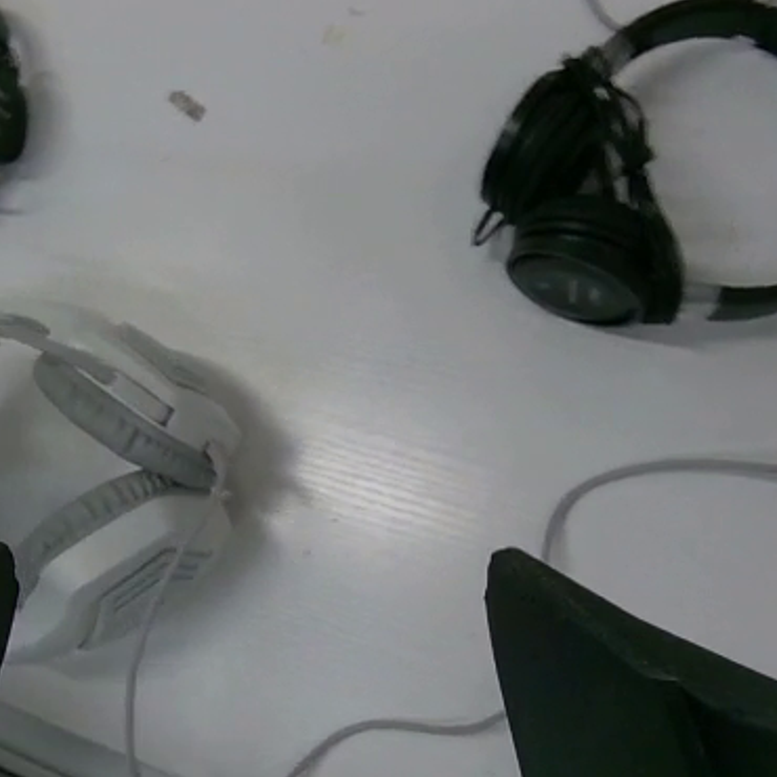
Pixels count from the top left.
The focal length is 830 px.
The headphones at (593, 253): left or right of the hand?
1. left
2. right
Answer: 2
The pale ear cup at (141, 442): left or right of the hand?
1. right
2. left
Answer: 2
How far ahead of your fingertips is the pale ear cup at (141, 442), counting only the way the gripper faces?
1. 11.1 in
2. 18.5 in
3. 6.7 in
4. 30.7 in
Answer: 3
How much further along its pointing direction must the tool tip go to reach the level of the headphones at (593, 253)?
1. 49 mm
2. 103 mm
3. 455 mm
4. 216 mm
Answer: 4
